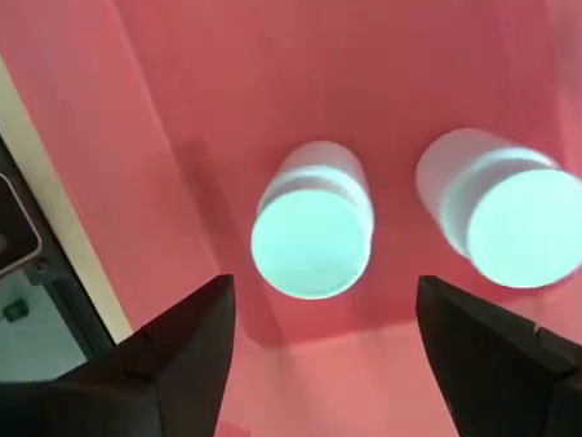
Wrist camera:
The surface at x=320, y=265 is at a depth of 12.6 cm.
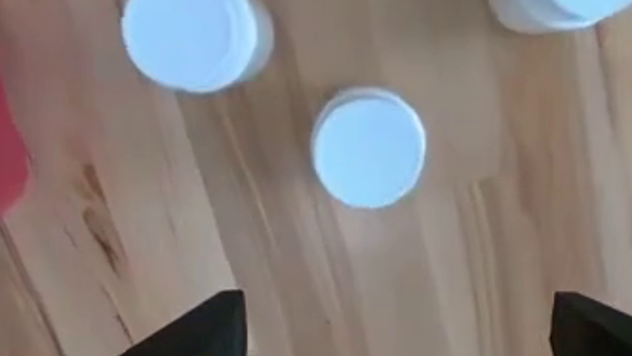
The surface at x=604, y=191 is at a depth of 26.3 cm.
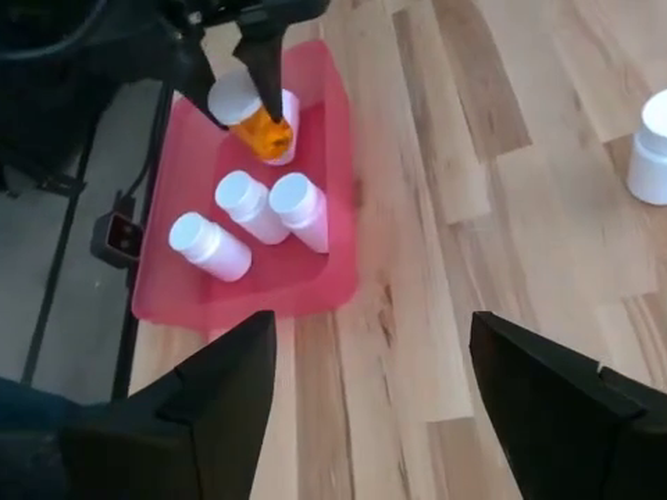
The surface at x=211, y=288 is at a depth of 43.8 cm.
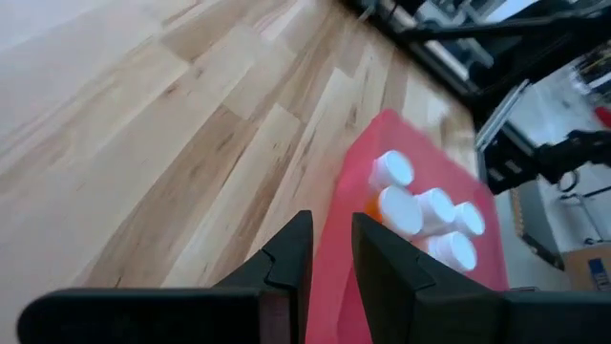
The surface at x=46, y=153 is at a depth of 20.2 cm.
